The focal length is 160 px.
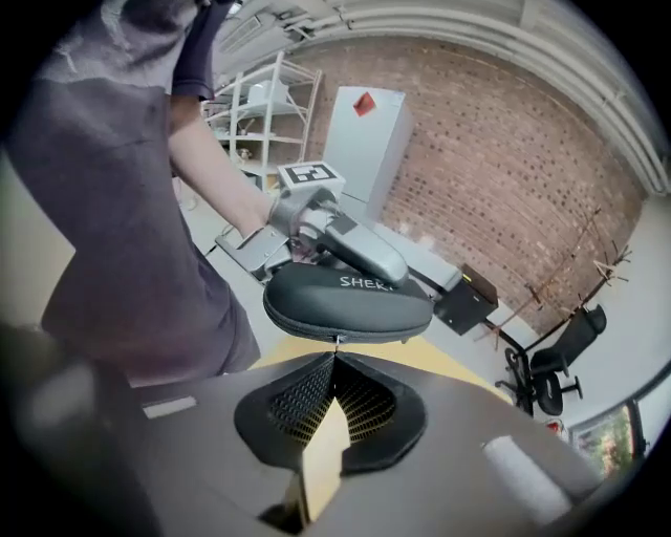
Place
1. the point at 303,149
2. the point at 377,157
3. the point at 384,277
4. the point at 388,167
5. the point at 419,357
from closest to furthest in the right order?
the point at 384,277 < the point at 419,357 < the point at 377,157 < the point at 388,167 < the point at 303,149

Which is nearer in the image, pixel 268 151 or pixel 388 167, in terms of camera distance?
pixel 388 167

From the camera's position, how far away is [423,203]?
4.667ft

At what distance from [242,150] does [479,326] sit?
3983mm

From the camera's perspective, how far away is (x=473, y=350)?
1155 millimetres

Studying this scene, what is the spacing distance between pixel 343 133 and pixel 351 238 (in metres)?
1.338

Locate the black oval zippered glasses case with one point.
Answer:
(347, 299)

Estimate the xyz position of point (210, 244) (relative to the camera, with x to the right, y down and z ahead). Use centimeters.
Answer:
(-139.5, -31.7, 147.5)

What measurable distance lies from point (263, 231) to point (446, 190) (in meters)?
1.733

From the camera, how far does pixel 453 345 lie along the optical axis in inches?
46.51

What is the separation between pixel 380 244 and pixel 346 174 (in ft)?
4.198

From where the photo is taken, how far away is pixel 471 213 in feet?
3.861

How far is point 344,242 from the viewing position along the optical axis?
4.82 inches

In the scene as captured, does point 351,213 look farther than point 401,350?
Yes

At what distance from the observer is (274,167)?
186.5 cm

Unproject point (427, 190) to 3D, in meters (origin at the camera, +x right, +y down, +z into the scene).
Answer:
(0.906, -0.823, 1.337)

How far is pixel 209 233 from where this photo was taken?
160.2 centimetres

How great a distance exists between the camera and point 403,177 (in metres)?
1.414
